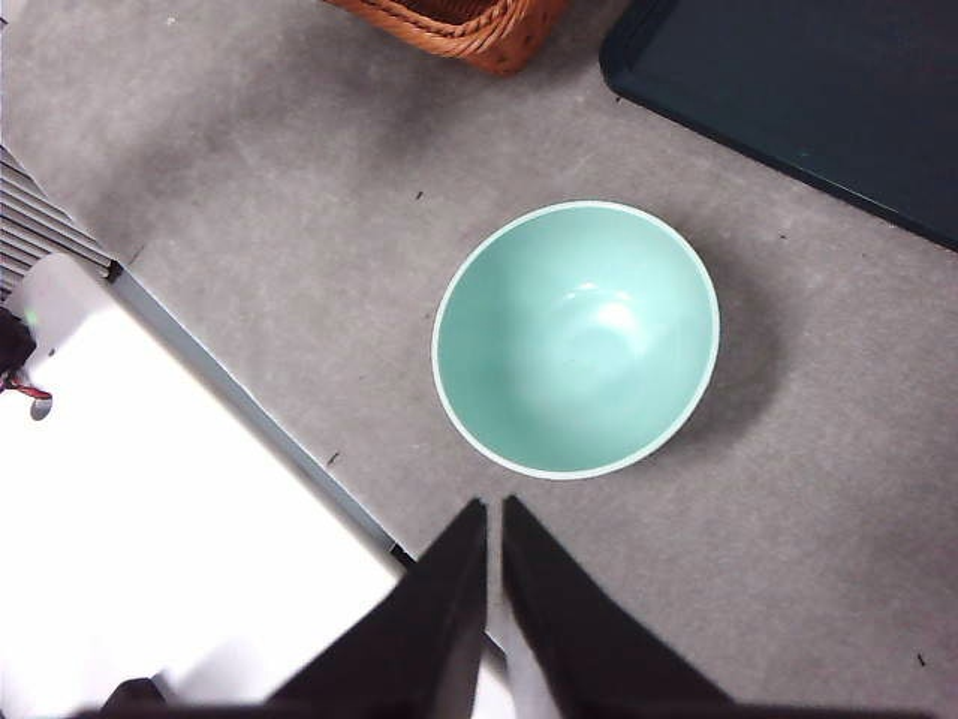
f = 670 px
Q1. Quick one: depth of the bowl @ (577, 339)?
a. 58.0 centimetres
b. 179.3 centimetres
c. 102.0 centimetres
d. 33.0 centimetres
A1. d

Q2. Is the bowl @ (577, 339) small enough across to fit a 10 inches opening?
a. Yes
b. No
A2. a

